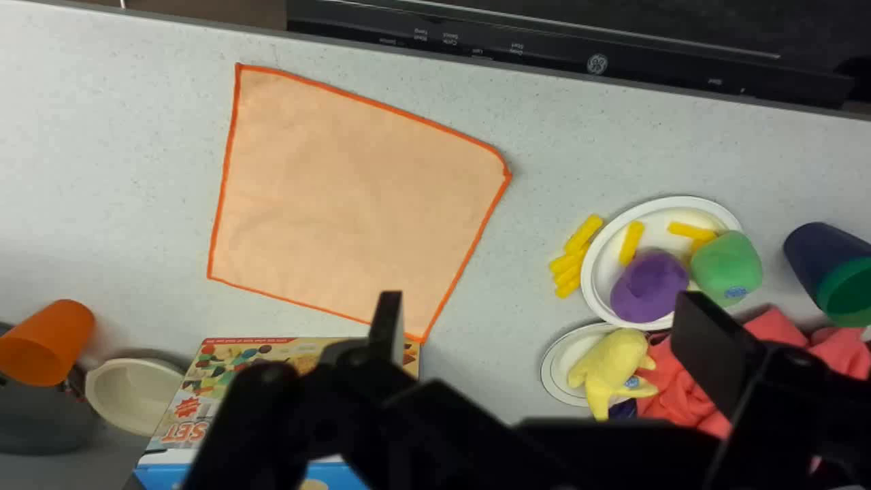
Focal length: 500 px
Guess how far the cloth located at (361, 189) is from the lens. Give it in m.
0.527 meters
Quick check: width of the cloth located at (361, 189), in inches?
11.0 inches
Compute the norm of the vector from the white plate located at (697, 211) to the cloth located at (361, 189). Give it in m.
0.353 meters
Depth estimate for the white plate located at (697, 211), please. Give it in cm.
52.4 centimeters
